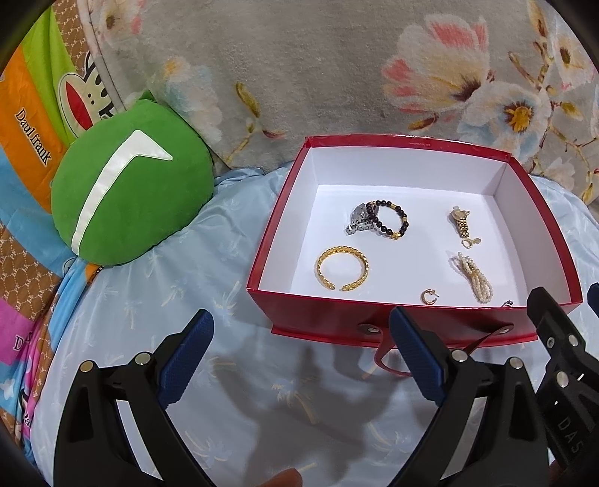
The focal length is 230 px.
Query: If you measured straight from pixel column 316, row 420 to the red box near column 419, row 143 with a ruler, what would you get, in cm? Reply in plain English.
Result: I'd say 34.8 cm.
Query: am i right that the green round cushion near column 127, row 187 is further from camera than the gold watch near column 461, row 224
Result: Yes
Query: Is the red box near column 419, row 143 less than 10 cm away from where the picture was taken?
Result: No
Query: Can you tell how far pixel column 401, row 114 is from the camera, in cm? Reply in plain English.
Result: Around 30.3 cm.
Query: Tell me which of pixel column 206, row 96 and pixel column 214, row 309 sits nearer to the lens. Reply in plain English.
Result: pixel column 214, row 309
Query: How far is pixel column 387, row 278 from where the picture was taken, in cm? Reply in plain English.
Result: About 24.4 cm.
